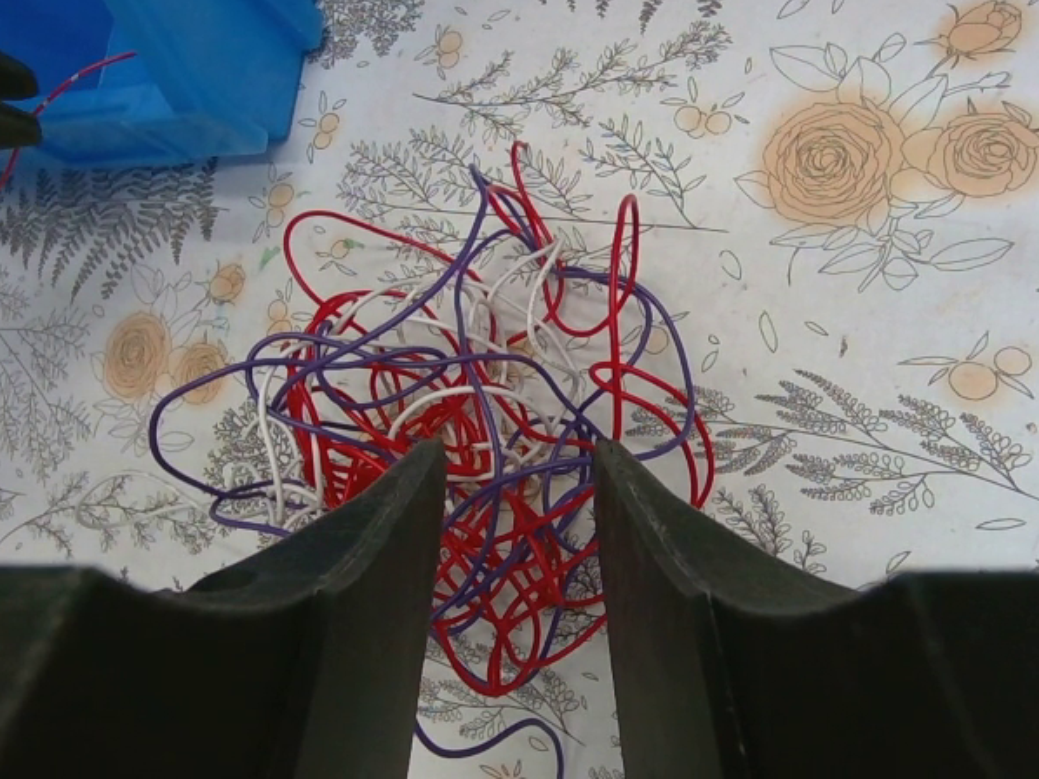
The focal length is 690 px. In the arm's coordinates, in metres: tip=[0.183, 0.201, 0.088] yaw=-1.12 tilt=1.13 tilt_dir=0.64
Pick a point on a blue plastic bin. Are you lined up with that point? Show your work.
Blue plastic bin: pixel (220, 21)
Where the gripper would land, going straight down: (608, 478)
Gap right in the picture ~ -0.126 m
Gap up in the picture ~ 0.164 m
Picture right, in the arm's axes = (cos(yaw), sin(yaw)) = (cos(-1.12), sin(-1.12)) = (0.436, -0.900)
Picture up, in the arm's axes = (-sin(yaw), cos(yaw)) = (0.900, 0.436)
Move = gap right * picture right + gap up * picture up = -0.126 * (0.436, -0.900) + 0.164 * (0.900, 0.436) = (0.093, 0.185) m
Goal = tip + move = (0.183, 0.201) + (0.093, 0.185) = (0.276, 0.386) m
Distance to move = sqrt(0.093**2 + 0.185**2) = 0.207 m
Lined up (within 0.02 m)? 0.207 >= 0.02, so no
